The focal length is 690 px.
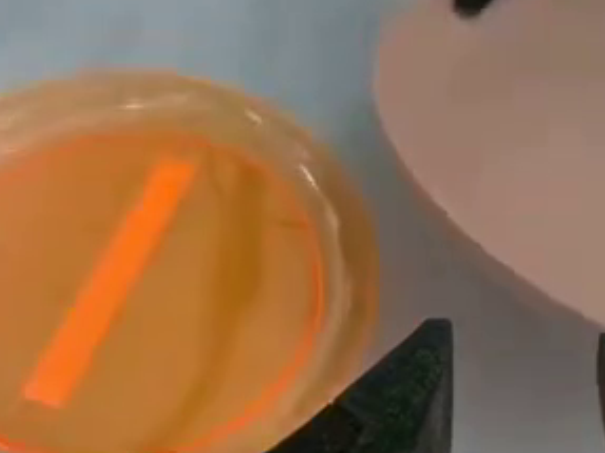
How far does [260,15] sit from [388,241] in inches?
5.01

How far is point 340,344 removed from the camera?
0.755ft

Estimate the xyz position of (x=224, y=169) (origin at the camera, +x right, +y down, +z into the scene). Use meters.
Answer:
(-0.027, -0.021, 0.267)

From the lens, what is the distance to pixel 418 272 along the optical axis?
25.5cm

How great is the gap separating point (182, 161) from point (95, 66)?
2.39 inches

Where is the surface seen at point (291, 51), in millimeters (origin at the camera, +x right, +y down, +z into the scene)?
(-3, -77, 311)

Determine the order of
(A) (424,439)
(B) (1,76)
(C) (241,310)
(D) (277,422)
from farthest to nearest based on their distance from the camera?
1. (B) (1,76)
2. (C) (241,310)
3. (D) (277,422)
4. (A) (424,439)

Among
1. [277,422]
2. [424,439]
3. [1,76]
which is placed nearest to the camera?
[424,439]

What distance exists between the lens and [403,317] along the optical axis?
0.24 m

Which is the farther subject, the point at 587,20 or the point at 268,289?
the point at 587,20

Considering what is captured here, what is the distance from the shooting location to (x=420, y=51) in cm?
24.4

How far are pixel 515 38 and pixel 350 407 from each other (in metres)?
0.23

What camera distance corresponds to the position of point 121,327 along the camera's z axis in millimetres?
232

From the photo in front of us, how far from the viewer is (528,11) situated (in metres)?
0.27

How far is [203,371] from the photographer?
22.6 cm

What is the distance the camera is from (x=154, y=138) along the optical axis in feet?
0.89

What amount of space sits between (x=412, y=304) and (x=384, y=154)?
69 mm

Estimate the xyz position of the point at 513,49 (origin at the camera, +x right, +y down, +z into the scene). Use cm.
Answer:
(8.5, -7.2, 26.8)

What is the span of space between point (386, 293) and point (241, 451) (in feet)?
0.24

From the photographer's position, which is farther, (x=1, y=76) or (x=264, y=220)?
(x=1, y=76)

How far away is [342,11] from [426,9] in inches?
3.34

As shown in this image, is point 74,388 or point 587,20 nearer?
point 74,388

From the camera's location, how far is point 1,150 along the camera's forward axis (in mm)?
257
